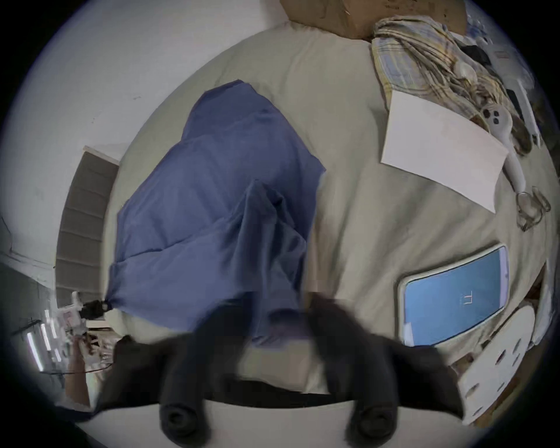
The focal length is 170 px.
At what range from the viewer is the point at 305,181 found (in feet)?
0.511

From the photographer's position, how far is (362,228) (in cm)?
13.3

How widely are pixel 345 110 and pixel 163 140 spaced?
1.609 feet

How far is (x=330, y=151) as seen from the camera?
6.33 inches

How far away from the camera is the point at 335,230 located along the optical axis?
0.468ft

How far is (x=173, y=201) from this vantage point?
233mm

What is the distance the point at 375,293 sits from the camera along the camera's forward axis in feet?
0.383

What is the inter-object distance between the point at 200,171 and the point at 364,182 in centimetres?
21.5

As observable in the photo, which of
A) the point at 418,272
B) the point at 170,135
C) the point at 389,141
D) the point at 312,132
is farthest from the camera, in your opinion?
the point at 170,135

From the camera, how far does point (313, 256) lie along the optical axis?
14.5 cm

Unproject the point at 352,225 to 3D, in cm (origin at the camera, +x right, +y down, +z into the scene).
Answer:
(6.4, 0.1, 13.8)

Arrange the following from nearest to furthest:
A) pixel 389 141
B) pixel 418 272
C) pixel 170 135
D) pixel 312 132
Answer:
pixel 418 272 → pixel 389 141 → pixel 312 132 → pixel 170 135

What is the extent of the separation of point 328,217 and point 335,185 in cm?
3.3

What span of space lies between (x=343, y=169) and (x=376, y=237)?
73 millimetres

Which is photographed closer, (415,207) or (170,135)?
(415,207)

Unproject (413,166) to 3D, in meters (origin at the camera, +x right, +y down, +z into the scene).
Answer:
(0.128, -0.056, 0.118)

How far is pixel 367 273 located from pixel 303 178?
0.105 metres

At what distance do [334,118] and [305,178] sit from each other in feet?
0.310

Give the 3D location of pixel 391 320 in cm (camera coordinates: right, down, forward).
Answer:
(9.5, 8.2, 10.4)

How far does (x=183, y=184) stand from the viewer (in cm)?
22.9

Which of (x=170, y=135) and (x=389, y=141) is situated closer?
(x=389, y=141)

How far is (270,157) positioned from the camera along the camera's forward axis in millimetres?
175

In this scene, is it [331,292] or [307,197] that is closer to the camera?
[331,292]
